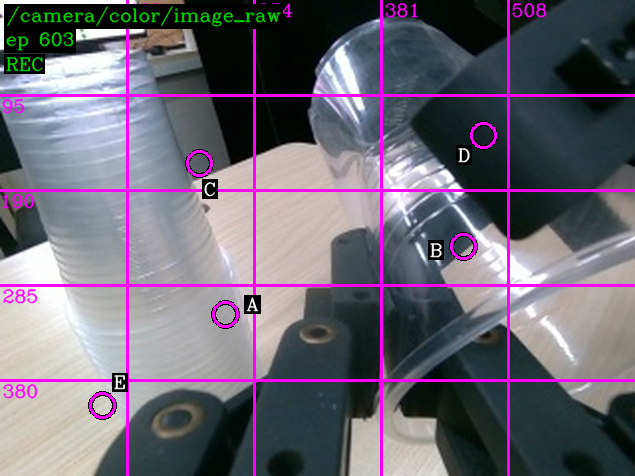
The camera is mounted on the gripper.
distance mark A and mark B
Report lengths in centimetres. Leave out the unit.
13.9

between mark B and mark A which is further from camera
mark A

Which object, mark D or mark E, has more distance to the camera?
mark E

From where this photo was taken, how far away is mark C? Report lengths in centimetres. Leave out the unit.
199.4

